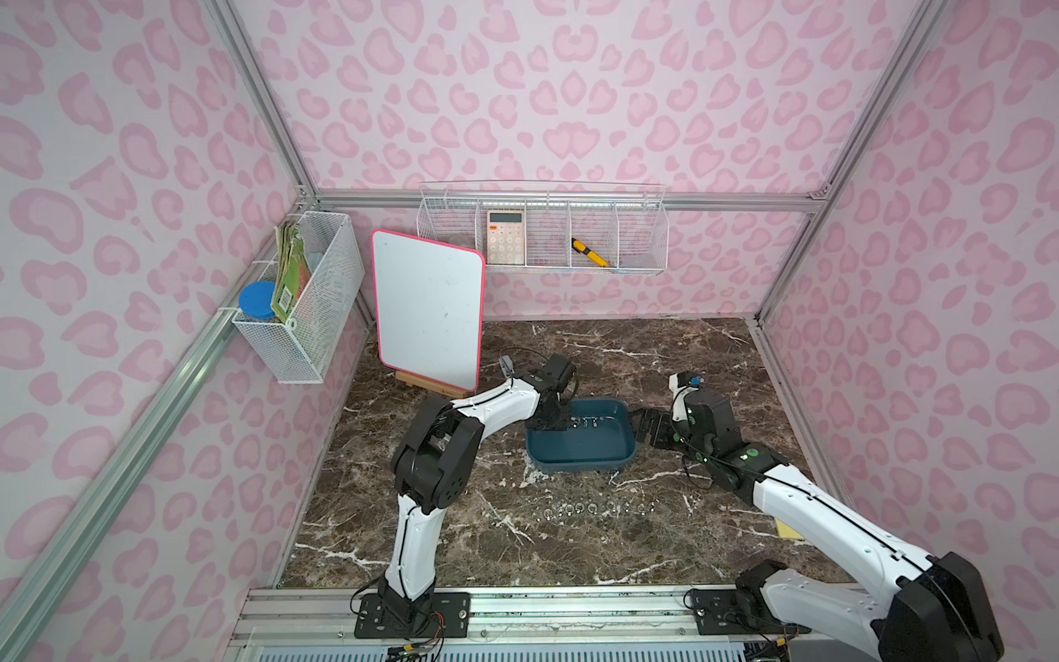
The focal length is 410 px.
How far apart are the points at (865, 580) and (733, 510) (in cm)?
43.0
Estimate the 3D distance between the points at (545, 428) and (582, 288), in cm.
47.2
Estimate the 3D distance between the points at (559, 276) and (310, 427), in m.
0.742
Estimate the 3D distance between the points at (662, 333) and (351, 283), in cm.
83.0
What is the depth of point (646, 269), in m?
0.985
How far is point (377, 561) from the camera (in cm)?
81.5
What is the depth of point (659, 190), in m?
0.973
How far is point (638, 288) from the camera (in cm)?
119.4
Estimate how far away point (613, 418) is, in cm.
99.7
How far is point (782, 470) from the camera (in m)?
0.562
